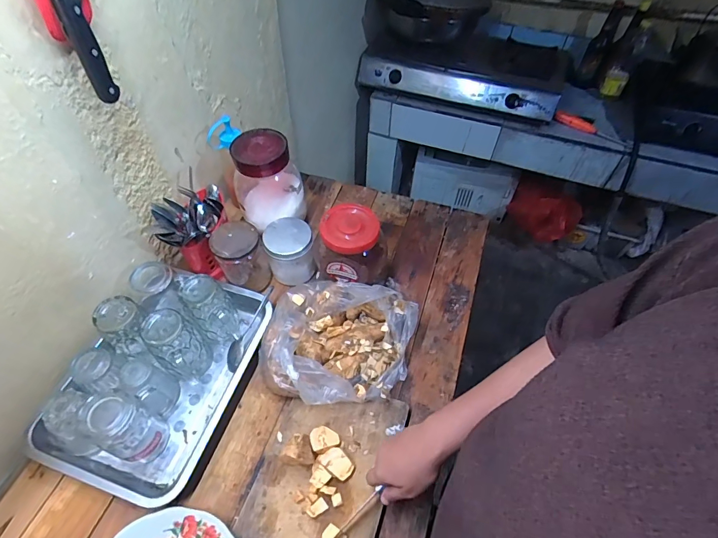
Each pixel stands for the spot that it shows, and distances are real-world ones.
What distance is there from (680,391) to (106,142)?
2.355 ft

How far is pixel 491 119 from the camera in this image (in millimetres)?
1366

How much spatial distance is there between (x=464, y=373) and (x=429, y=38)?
3.825 feet

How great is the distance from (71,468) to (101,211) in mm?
372

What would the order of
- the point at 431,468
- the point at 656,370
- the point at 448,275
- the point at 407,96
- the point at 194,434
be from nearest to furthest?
1. the point at 656,370
2. the point at 431,468
3. the point at 194,434
4. the point at 448,275
5. the point at 407,96

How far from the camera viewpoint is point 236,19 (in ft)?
2.58

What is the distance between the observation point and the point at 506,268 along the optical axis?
174.5cm

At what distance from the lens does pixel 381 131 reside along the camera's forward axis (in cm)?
159.3

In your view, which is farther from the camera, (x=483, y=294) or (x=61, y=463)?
(x=483, y=294)

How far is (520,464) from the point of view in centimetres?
26.4

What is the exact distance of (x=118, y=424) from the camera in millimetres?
524

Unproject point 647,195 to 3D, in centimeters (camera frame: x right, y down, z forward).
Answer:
(100.1, -25.4, 136.9)

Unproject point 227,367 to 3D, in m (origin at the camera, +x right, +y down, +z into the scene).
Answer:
(-0.227, 0.169, 0.679)

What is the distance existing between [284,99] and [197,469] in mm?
888

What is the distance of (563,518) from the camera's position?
22.0 centimetres

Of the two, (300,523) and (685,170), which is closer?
(300,523)

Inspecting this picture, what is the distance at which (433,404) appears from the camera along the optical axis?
63.5cm

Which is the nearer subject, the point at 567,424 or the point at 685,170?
the point at 567,424

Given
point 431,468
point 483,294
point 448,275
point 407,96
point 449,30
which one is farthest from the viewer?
point 483,294

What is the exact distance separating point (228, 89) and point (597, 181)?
1254mm

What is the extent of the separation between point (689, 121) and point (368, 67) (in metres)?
1.06

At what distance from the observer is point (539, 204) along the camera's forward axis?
1.74 metres

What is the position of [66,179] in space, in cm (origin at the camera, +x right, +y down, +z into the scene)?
(-40.7, -12.4, 54.8)
